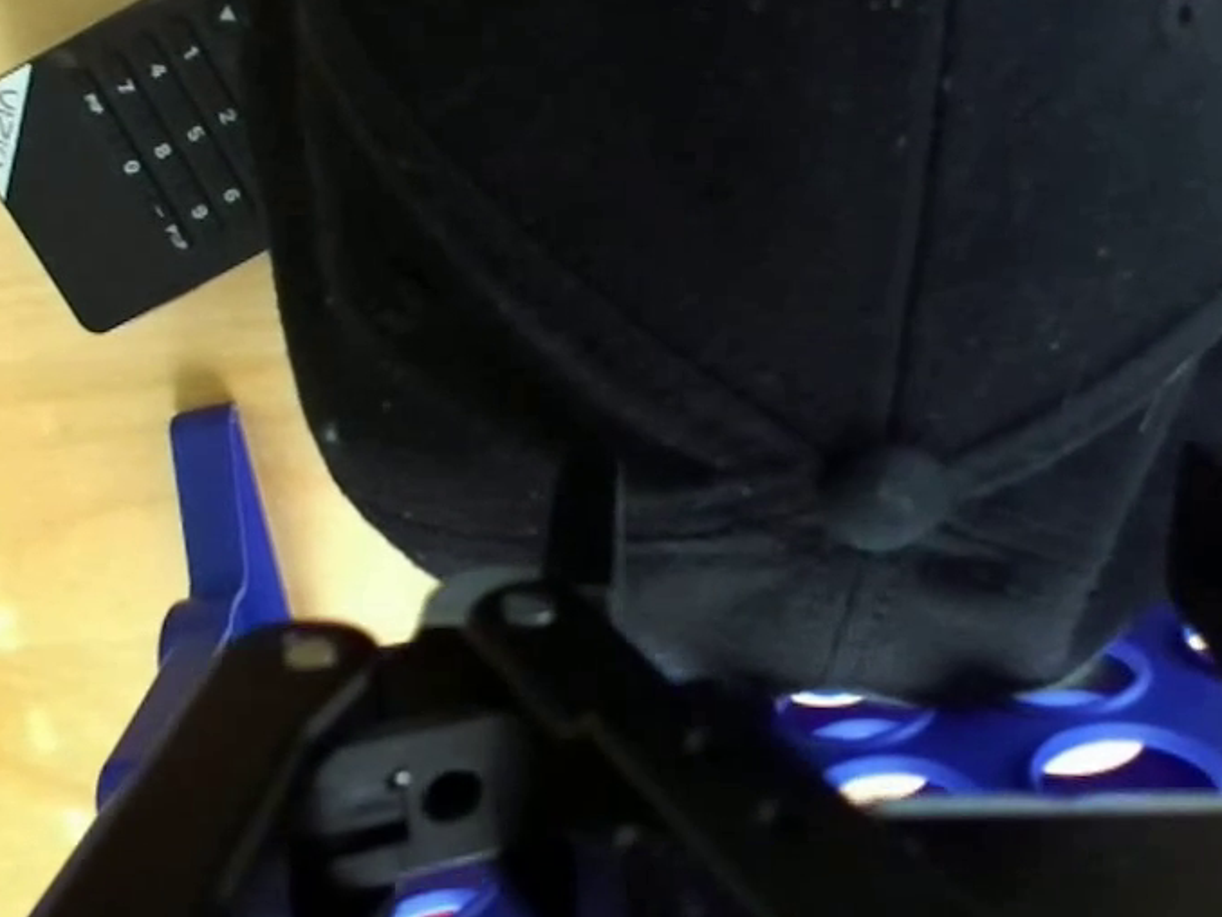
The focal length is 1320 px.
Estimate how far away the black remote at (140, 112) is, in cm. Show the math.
True size ≈ 5.4 cm
Endpoints: (93, 25), (226, 269)
Size in the image = sqrt((226 - 93)^2 + (269 - 25)^2) = 278 px
Depth = focal length * true size / size in the image = 1320 * 5.4 / 278 = 25.6 cm
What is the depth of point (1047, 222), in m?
0.161
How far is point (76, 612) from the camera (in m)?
0.325
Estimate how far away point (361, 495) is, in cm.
21.5
